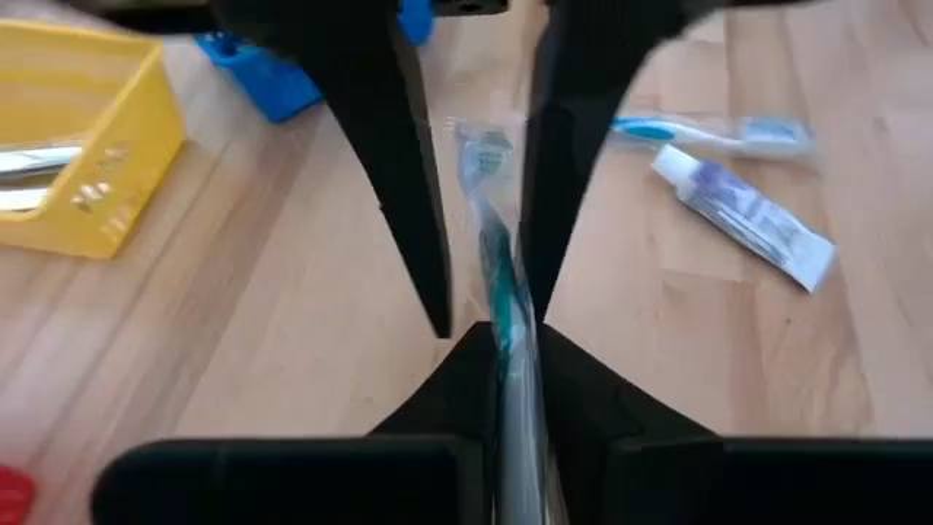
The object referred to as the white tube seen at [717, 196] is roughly 10.4 cm long.
